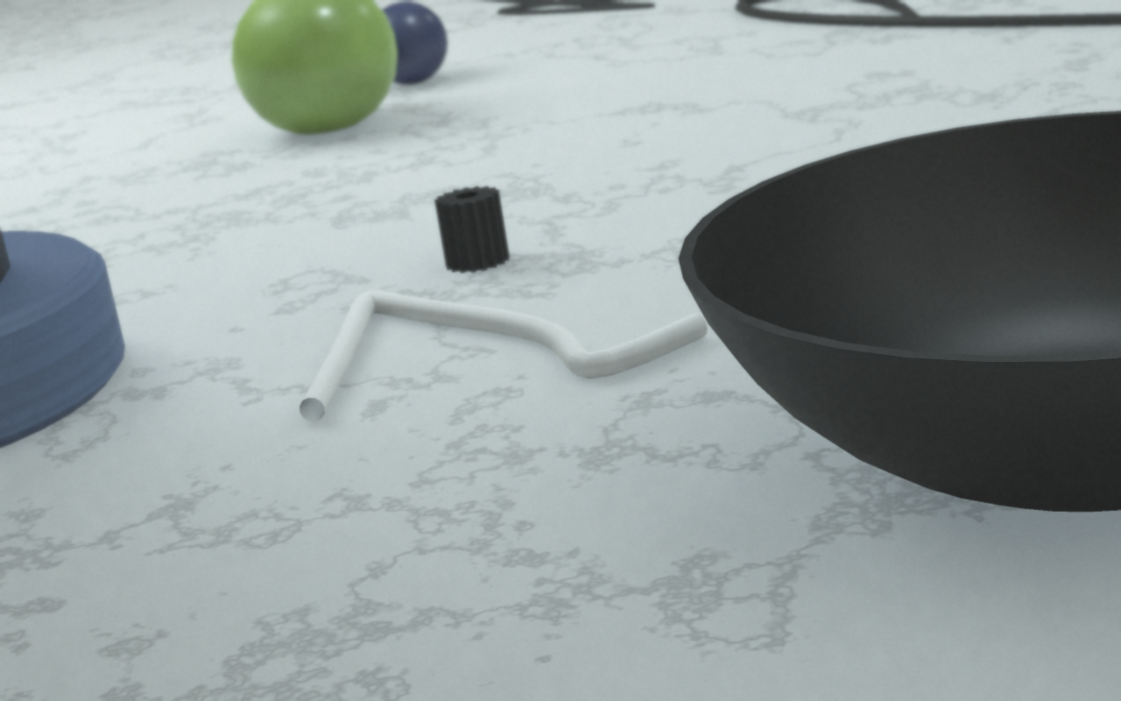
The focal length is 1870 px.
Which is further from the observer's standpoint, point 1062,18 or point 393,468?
point 1062,18

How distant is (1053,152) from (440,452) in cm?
17.3

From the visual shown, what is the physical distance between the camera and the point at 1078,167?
0.475 m

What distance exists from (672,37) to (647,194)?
0.282 meters

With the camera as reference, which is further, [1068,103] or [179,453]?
[1068,103]

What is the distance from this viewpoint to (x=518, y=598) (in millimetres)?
385

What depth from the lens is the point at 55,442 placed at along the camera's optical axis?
0.510m

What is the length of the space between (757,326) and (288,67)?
1.528 ft

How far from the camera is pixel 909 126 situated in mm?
694

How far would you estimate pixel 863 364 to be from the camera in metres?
0.345

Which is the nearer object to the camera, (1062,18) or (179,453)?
(179,453)

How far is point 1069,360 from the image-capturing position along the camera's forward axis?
325mm

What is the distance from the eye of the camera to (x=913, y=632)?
13.74 inches

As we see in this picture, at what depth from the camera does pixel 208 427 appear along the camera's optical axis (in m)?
0.504

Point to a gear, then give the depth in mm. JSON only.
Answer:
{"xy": [472, 229], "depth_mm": 597}

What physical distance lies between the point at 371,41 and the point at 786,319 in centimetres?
40.1

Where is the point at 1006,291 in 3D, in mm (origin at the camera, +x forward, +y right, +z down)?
(469, 112, -15)

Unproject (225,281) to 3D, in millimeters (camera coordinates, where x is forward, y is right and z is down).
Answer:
(632, -113, -23)
